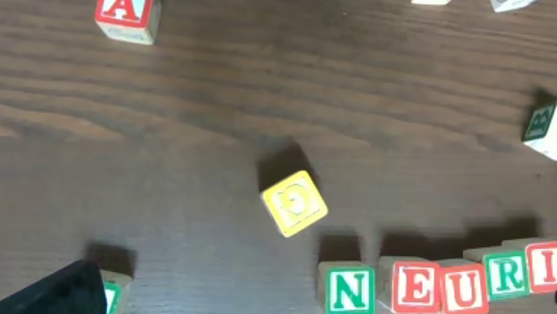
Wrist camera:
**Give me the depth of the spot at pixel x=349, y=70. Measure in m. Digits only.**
0.32

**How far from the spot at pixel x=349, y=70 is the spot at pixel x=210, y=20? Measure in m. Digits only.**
0.10

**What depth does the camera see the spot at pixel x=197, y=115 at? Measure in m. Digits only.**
0.31

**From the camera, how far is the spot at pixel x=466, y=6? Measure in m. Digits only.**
0.33

